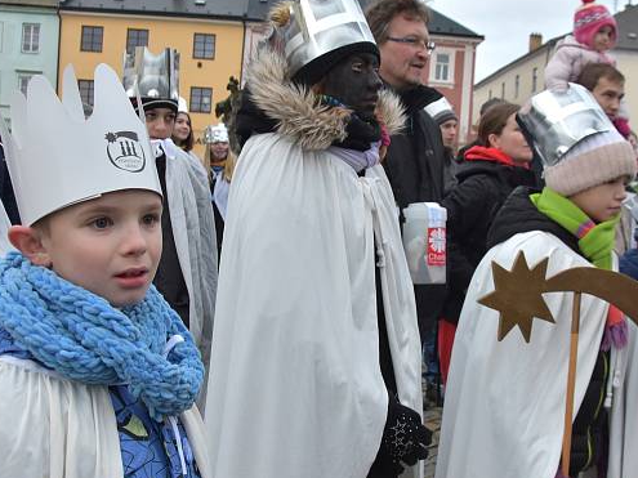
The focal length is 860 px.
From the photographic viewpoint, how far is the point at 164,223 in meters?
4.75

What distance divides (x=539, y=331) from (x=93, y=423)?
6.64 feet

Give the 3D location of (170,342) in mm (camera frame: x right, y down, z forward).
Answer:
(-344, 239, 2015)

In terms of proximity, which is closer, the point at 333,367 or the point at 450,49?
the point at 333,367

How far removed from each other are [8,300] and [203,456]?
61cm

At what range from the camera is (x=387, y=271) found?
327cm

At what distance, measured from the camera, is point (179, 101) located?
658 centimetres

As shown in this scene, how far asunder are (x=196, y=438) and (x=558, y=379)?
5.65ft

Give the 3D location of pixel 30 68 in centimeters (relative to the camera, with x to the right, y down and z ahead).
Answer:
(-1519, -897, 4569)

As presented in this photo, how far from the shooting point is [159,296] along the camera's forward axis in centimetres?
208

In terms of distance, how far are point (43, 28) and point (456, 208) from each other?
4469cm

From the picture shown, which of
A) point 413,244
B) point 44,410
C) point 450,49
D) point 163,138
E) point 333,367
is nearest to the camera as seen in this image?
point 44,410

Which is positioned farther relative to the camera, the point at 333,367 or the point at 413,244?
the point at 413,244

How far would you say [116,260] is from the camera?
1.85m

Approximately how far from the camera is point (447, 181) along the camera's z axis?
24.4 feet

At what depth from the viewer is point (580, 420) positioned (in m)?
3.42

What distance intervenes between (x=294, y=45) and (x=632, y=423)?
6.72ft

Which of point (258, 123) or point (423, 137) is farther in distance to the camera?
point (423, 137)

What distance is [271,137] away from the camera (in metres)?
3.21

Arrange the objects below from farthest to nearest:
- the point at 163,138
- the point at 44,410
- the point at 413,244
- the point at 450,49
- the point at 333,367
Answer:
the point at 450,49 → the point at 163,138 → the point at 413,244 → the point at 333,367 → the point at 44,410

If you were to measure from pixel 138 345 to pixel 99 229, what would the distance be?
0.88 ft

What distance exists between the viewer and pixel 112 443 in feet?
5.99

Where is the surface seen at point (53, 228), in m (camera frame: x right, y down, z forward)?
(-0.58, -0.02, 1.89)
